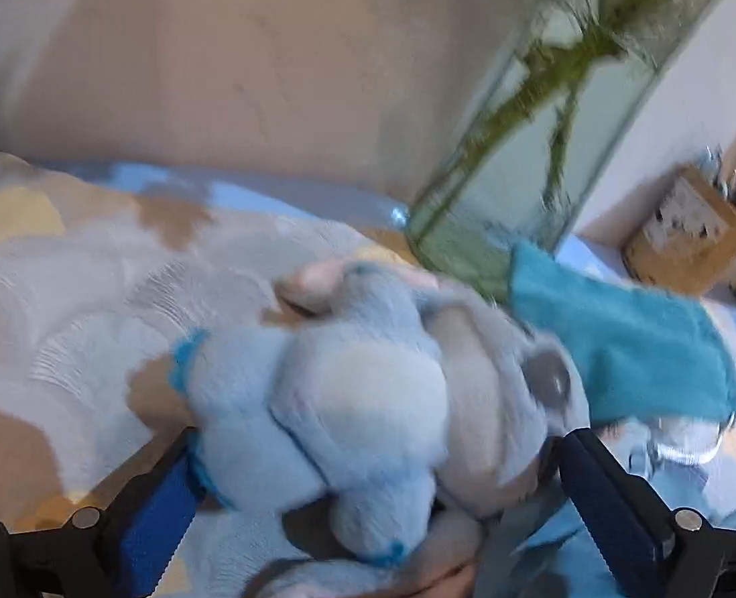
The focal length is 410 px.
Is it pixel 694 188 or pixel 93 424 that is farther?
pixel 694 188

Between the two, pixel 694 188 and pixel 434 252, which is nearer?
pixel 434 252

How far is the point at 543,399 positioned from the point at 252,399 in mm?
76

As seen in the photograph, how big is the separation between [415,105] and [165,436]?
21.9cm

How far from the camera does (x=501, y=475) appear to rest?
93 mm

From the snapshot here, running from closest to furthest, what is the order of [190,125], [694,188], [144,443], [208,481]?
[208,481] < [144,443] < [190,125] < [694,188]

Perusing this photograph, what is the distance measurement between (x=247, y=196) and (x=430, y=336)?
0.157m

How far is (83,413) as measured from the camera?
0.108 meters

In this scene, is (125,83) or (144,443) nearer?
(144,443)

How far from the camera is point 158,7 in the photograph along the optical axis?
0.153 meters

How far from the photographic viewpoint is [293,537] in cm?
10.9

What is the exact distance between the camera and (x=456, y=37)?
19.9 centimetres

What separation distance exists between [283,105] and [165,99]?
0.070m

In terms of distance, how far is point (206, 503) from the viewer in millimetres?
107

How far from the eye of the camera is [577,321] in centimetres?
15.9

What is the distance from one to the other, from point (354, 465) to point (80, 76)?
9.52 inches

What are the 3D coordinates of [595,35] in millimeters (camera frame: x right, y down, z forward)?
(102, -122, 139)

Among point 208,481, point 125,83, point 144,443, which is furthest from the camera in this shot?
point 125,83

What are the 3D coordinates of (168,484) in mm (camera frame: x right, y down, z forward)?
(-48, 43, 82)

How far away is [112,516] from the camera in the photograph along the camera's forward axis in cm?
6.6

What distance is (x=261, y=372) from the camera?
9.5cm

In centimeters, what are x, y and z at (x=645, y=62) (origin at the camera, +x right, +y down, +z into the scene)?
(13.0, -11.5, 13.9)

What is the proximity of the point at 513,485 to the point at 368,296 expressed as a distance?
0.064m
